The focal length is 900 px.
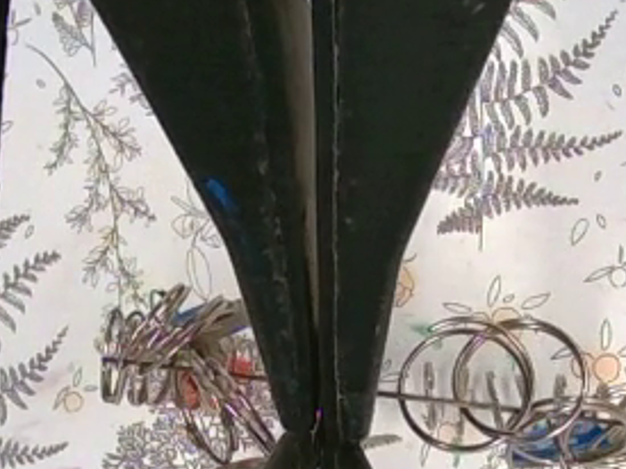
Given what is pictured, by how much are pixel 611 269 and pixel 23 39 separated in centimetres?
23.9

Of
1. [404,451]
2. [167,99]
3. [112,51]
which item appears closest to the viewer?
[167,99]

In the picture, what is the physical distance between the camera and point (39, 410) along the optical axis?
334 mm

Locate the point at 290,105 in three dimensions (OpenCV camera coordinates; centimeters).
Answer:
(-0.2, -1.4, 9.8)

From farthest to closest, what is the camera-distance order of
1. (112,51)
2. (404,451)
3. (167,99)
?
(112,51) → (404,451) → (167,99)

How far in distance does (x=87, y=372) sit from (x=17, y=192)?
0.075 metres

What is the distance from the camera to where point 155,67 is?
0.299 feet

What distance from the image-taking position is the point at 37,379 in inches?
13.24

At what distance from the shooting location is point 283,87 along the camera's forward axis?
9.5 centimetres

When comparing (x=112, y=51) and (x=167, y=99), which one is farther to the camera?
(x=112, y=51)

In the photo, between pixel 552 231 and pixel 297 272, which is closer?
pixel 297 272

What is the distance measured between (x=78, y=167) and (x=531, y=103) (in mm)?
170

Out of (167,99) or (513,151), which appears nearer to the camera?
(167,99)

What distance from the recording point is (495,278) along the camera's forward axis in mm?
313

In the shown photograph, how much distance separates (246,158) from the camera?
3.87 inches

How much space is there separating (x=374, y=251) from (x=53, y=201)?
0.264 metres

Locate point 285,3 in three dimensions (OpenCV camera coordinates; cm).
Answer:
(-0.3, -2.4, 9.7)

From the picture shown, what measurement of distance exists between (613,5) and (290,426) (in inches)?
9.64

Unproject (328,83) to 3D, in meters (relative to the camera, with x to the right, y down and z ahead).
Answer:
(0.002, -0.015, 0.092)

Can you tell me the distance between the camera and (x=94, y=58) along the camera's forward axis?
0.355 metres

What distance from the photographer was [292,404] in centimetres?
12.8

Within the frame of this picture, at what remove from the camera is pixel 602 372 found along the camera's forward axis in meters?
0.301
